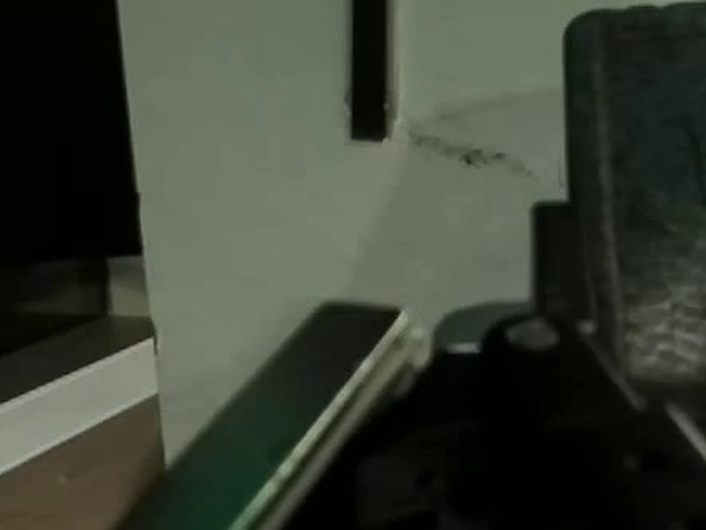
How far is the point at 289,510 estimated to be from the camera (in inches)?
3.91

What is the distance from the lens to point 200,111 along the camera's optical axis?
11.83 inches

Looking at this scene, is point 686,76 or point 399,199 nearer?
point 686,76

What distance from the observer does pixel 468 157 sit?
0.27 metres

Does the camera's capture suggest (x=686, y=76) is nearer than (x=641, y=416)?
No

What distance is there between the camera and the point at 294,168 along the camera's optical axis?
28.9 cm

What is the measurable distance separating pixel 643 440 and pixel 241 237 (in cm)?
21.0

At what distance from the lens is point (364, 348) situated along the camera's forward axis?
120 mm

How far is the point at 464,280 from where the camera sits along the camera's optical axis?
0.27 m

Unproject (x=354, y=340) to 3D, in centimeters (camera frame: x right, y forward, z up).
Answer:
(0.0, 12.1, -0.8)

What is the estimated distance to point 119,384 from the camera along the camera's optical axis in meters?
1.12

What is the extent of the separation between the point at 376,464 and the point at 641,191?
0.07 m

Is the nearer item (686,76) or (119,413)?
(686,76)

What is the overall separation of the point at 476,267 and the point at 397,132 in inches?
1.45

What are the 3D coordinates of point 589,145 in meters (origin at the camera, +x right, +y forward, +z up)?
(0.034, 0.167, 0.017)

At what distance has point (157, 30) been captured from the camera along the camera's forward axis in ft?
1.00

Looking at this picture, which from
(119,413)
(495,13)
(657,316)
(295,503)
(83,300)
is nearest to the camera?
(295,503)

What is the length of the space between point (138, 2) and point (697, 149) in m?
0.18

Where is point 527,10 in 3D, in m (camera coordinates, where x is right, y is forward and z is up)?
(0.038, 0.253, 0.057)

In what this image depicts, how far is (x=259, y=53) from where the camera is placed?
28.9 cm

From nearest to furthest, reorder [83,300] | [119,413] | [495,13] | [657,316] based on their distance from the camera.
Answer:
[657,316] < [495,13] < [119,413] < [83,300]

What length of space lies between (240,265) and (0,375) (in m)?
0.96
